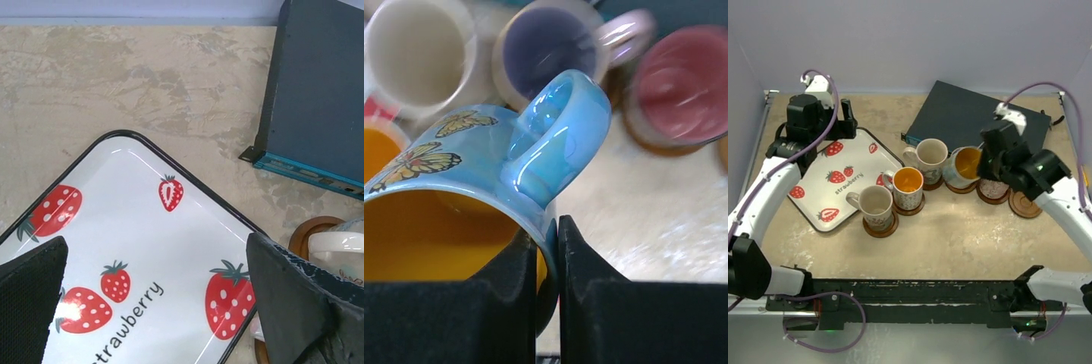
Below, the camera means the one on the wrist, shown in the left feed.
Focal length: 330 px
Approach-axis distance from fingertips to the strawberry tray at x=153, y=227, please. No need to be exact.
about 139 mm

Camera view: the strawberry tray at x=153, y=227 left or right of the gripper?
left

